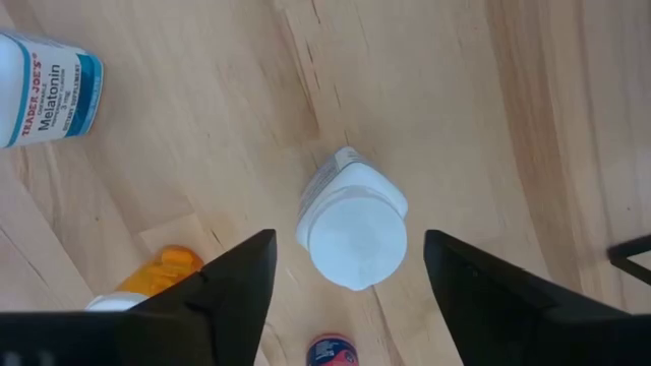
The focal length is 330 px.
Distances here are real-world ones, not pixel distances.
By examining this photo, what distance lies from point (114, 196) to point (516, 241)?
0.26m

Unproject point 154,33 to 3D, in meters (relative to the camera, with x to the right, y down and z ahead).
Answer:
(-0.094, -0.085, 0.182)

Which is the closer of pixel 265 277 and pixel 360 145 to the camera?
pixel 265 277

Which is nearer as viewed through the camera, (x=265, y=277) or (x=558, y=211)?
(x=265, y=277)

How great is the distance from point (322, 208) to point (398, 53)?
11.3cm

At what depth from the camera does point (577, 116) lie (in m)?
0.20

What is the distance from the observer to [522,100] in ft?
0.65

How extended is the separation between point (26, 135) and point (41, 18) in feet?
0.25

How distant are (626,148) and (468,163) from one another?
3.99 inches

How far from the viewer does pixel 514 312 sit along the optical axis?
0.07 metres

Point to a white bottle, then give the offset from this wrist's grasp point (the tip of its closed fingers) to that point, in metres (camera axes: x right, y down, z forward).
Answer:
(352, 221), offset (0.001, -0.005, 0.015)

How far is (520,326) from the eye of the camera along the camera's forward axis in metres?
0.06

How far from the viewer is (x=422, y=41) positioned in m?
0.19

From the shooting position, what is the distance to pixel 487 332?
0.07 meters

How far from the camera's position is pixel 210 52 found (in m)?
0.19

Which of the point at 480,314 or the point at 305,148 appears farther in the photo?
the point at 305,148

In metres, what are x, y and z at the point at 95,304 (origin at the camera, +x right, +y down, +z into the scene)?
(-0.105, 0.055, 0.151)

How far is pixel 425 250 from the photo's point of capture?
0.11 metres
